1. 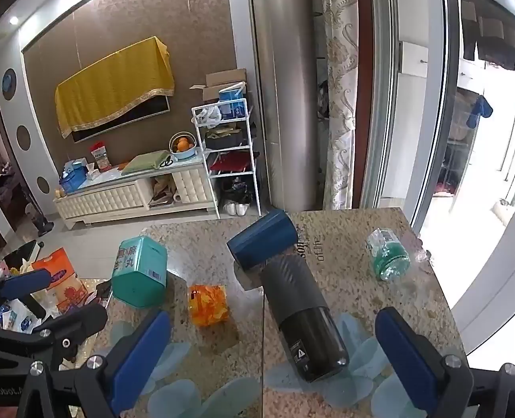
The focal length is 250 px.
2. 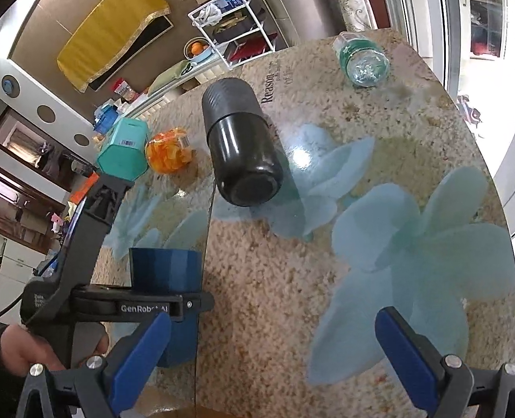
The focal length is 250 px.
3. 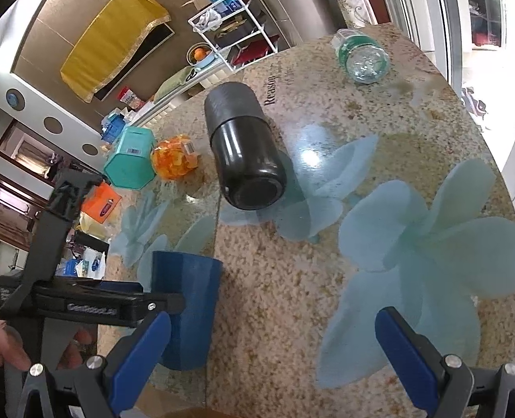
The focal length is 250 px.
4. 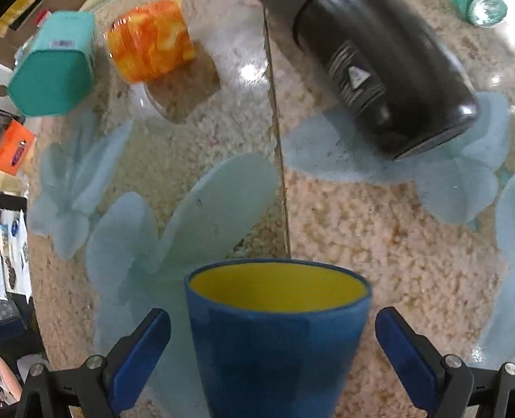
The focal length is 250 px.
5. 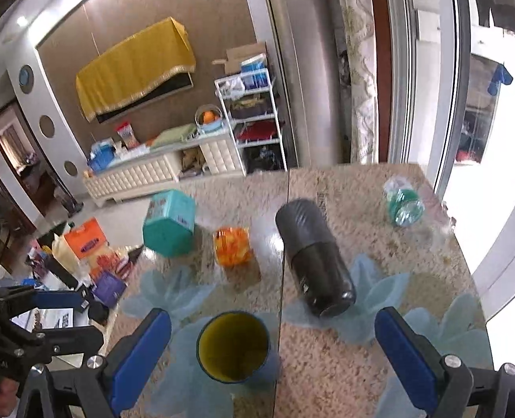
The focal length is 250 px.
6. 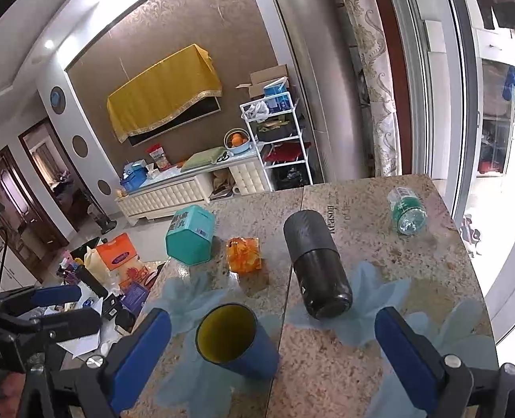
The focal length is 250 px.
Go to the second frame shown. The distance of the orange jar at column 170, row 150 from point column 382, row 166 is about 0.28 m.
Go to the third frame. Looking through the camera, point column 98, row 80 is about 1.60 m away.
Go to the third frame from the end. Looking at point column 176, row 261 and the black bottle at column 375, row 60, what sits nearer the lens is the black bottle at column 375, row 60.
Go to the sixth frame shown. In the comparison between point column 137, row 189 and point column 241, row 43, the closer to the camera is point column 241, row 43.
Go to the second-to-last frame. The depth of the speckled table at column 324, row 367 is 0.26 m.
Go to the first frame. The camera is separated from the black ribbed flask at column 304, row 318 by 0.27 m.
